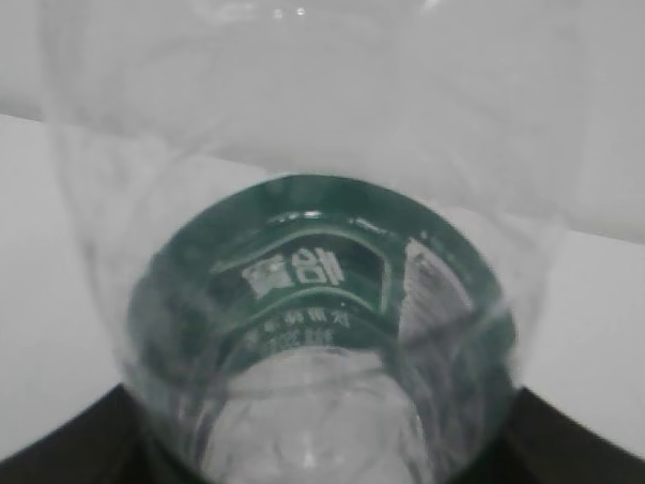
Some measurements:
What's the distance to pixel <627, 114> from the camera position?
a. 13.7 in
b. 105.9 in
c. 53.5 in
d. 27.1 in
a.
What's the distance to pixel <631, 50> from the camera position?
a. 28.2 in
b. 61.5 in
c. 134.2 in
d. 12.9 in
d.
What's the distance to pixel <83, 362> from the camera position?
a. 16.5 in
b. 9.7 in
b.
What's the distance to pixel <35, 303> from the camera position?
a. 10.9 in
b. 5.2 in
a.
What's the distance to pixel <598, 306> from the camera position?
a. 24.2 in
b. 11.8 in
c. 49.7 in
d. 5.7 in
b.
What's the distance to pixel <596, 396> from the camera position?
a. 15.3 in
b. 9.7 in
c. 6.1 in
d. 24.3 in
b.
